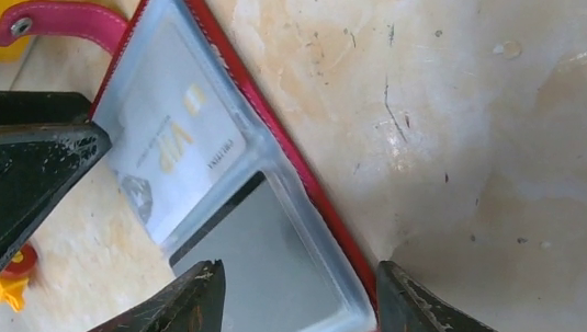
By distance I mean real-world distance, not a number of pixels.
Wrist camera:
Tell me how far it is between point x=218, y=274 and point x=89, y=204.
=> Roughly 17.0 cm.
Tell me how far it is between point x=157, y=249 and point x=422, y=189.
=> Roughly 15.4 cm.
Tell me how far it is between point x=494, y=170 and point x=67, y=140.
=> Roughly 15.9 cm.
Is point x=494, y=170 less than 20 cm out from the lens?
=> Yes.
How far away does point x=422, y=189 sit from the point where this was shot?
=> Roughly 13.3 cm.
